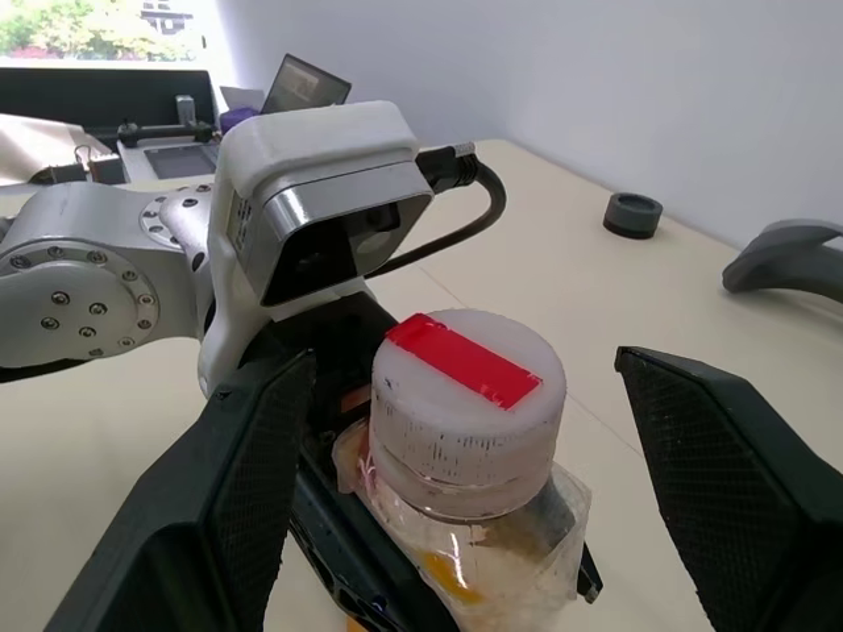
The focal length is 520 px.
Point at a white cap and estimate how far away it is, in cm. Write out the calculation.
Pixel: (464, 457)
Edges: (372, 409), (560, 419)
Size in the image = √((560 − 372)² + (419 − 409)²) = 188 px
True size ≈ 3.8 cm
Distance = focal length × true size ÷ size in the image = 520 × 3.8 ÷ 188 = 10.5 cm
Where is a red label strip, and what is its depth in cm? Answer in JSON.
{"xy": [437, 345], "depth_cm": 11.1}
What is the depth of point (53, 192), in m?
0.200
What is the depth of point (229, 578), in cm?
6.2
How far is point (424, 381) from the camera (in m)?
0.103
